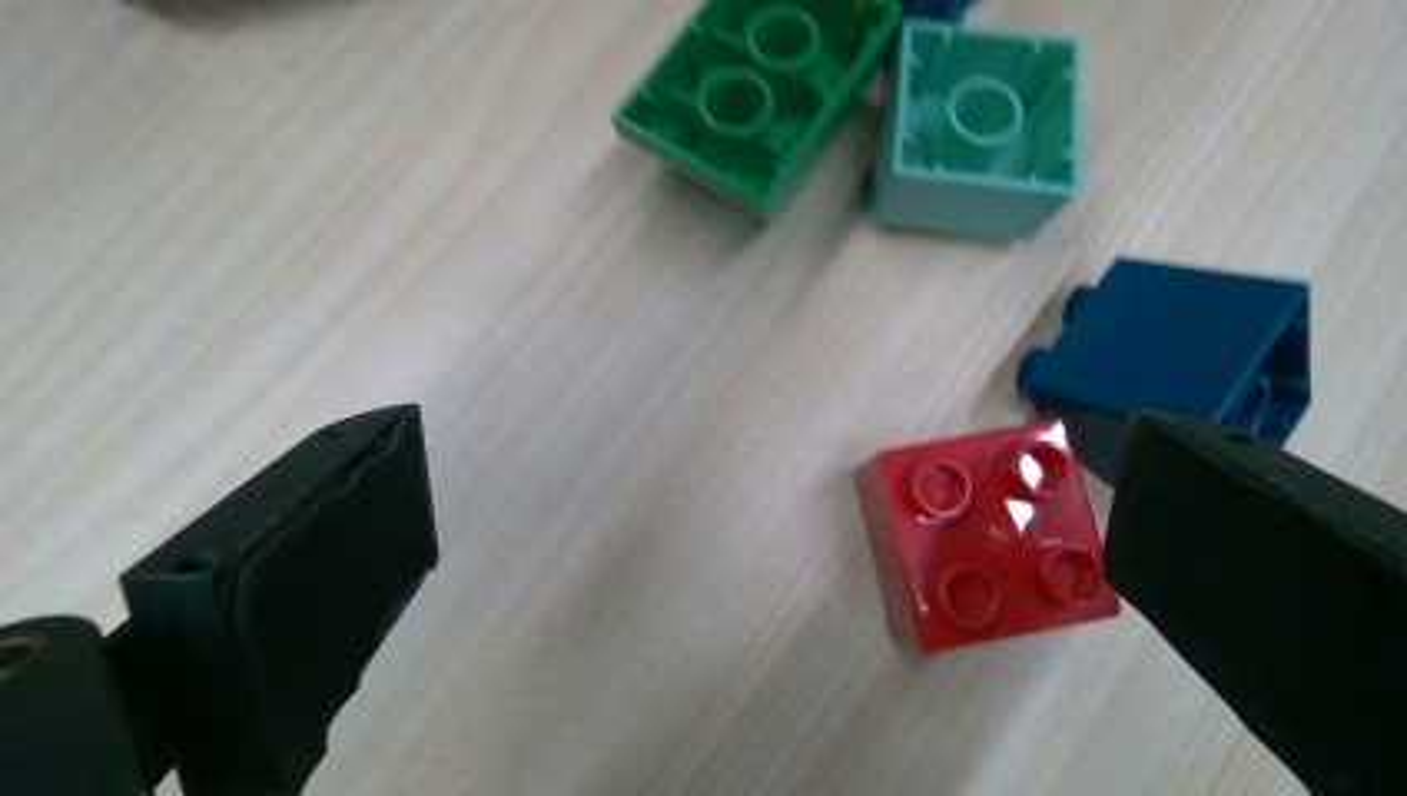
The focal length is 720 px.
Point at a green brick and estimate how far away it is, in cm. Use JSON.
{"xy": [754, 87], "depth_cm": 12.9}
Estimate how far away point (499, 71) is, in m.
0.156
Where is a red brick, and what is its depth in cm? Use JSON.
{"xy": [987, 535], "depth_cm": 11.1}
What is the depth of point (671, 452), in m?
0.135
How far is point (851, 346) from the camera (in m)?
0.139
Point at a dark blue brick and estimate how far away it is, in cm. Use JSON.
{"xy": [1179, 343], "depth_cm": 11.3}
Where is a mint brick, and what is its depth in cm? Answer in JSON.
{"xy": [977, 124], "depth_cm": 13.3}
